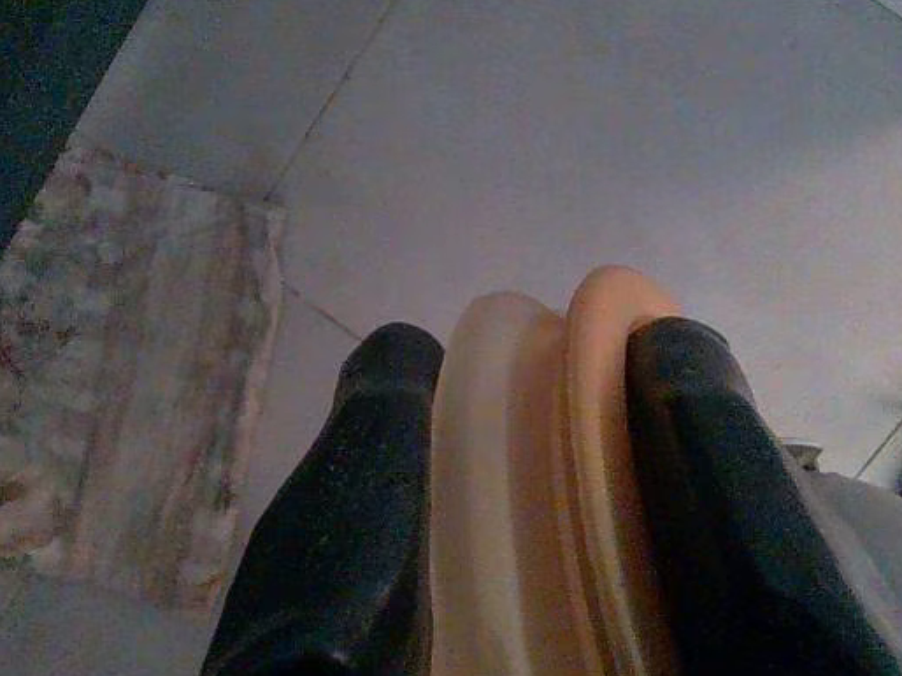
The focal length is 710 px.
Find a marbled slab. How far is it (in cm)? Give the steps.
Pixel: (104, 385)
Opposite edges: (62, 574), (171, 179)
Size in pixels = √((171 − 62)² + (574 − 179)²) = 410 px
Physical size ≈ 41.2 cm
Depth = focal length × physical size ÷ size in pixels = 710 × 41.2 ÷ 410 = 71.3 cm
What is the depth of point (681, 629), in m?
0.06
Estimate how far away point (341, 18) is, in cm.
64.9
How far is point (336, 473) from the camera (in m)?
0.07
